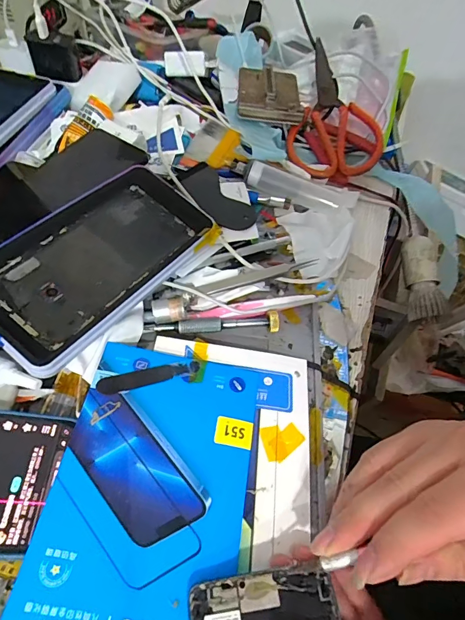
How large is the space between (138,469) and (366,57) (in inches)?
22.24

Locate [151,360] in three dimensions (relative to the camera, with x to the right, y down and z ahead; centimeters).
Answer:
(-5.9, 3.6, 27.7)

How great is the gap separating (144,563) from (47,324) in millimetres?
163

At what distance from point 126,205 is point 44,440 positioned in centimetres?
19.7

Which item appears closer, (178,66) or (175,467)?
(175,467)

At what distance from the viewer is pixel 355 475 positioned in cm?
22.3

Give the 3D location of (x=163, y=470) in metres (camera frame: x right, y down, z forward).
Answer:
(-0.043, 0.100, 0.238)

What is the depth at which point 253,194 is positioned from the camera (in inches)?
15.73

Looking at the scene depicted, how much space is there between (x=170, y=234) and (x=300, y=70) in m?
0.362

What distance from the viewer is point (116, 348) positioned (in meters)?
0.279

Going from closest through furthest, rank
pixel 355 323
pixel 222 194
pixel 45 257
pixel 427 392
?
1. pixel 45 257
2. pixel 355 323
3. pixel 222 194
4. pixel 427 392

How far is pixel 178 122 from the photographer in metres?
0.440

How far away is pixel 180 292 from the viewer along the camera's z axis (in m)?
0.314

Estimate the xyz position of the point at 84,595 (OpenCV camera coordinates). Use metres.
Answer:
(-0.077, 0.150, 0.200)

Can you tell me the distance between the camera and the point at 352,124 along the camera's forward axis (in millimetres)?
481

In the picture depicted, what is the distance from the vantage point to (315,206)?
408 millimetres

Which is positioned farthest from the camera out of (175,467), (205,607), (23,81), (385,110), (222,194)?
(385,110)

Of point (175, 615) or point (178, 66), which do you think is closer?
point (175, 615)

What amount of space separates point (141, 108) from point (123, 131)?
8.0 cm

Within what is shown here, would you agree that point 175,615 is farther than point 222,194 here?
No

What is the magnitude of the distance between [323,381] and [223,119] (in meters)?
0.337

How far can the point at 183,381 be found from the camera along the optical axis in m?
0.272

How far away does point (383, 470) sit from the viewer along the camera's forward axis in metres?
0.215
